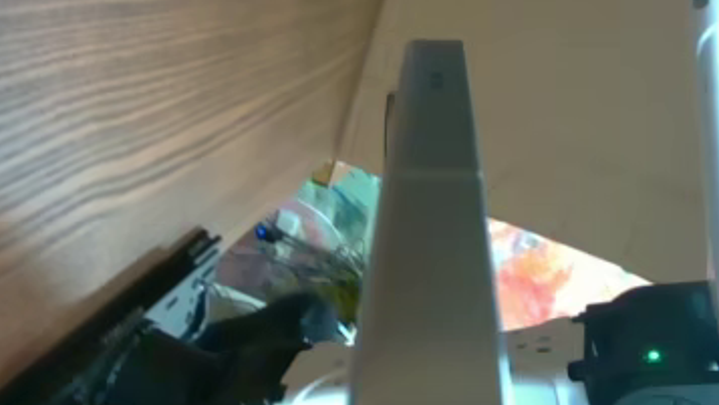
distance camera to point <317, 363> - 43.6 cm
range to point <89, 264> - 43.9 cm
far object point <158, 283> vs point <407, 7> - point <407, 7>
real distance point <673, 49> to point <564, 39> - 13.2 cm
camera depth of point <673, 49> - 76.1 cm
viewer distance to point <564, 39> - 79.7 cm
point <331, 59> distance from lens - 74.8 cm
